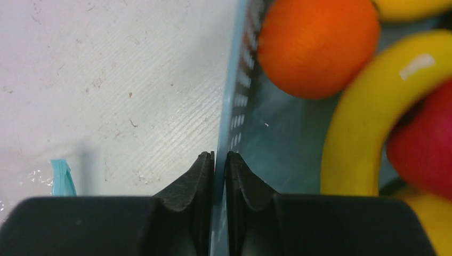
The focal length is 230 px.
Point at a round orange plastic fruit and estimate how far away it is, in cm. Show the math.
Location: (319, 36)
Opposite edges: (257, 49), (375, 49)
Apparent size = 375 - 257 = 118 px
Physical size ≈ 7.2 cm
Distance from the camera = focal length × physical size / apparent size = 230 × 7.2 / 118 = 14.0 cm
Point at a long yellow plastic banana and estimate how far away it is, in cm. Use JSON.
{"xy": [409, 69], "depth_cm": 12.3}
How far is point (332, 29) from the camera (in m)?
0.134
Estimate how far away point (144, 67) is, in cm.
21.8
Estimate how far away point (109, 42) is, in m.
0.220
